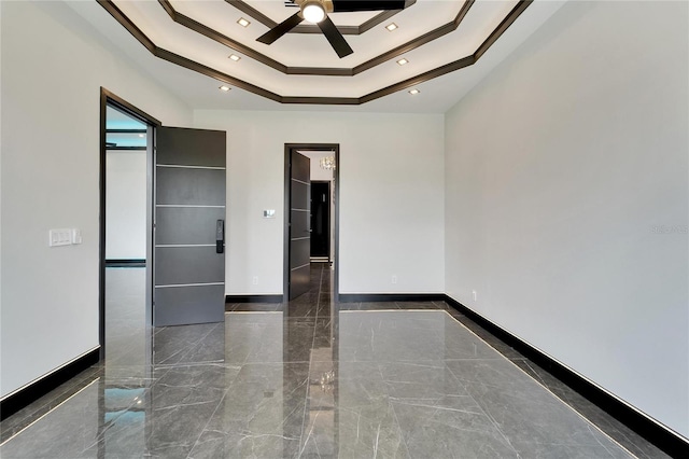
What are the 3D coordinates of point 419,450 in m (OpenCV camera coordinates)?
(0.40, 1.19, 1.60)

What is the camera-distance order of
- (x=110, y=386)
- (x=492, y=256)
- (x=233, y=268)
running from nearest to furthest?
(x=110, y=386)
(x=492, y=256)
(x=233, y=268)

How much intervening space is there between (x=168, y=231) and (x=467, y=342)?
142 inches

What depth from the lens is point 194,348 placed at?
292cm

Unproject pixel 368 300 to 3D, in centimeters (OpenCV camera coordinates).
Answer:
(37, 109, 460)

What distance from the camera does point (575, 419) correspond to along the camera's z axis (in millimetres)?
1854

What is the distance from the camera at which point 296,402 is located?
6.64ft

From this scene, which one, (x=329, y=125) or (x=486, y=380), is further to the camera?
(x=329, y=125)

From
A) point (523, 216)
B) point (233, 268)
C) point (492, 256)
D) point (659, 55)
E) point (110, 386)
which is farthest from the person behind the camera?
point (233, 268)

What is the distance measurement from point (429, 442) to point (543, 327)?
5.03 feet

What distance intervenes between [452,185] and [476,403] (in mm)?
2995

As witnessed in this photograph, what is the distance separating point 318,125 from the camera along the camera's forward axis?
15.0 ft

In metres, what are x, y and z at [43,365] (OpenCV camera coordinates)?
(-2.15, 0.97, 2.12)

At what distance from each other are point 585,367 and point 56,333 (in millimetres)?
3874

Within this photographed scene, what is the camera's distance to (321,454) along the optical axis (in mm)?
1570

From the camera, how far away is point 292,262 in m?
4.66

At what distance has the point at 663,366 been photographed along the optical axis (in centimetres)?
162

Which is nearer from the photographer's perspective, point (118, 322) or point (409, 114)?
point (118, 322)

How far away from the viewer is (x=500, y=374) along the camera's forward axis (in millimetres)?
2414

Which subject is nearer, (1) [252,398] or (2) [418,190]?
(1) [252,398]

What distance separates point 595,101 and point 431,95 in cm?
216

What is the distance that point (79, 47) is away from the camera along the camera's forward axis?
2.41 m

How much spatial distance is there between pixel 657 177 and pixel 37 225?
3.92 meters
